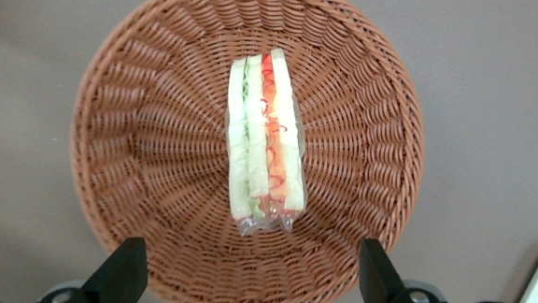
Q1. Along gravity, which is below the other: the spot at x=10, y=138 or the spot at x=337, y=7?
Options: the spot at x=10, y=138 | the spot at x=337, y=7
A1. the spot at x=10, y=138

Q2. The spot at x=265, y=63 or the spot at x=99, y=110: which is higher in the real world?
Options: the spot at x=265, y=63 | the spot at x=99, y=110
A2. the spot at x=265, y=63

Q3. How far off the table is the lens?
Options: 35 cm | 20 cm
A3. 35 cm

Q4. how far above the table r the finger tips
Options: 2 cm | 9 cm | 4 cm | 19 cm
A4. 19 cm

